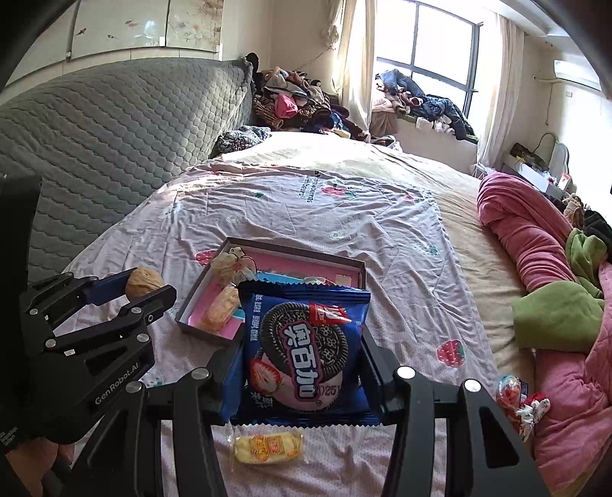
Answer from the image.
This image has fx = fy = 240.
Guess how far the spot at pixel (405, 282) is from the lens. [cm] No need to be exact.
46 cm or so.
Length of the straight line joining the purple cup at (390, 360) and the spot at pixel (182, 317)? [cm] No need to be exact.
I can't answer that: there isn't a purple cup in the photo.
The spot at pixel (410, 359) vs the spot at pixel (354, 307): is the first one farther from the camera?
Yes.
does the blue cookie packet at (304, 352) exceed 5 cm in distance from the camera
Yes.
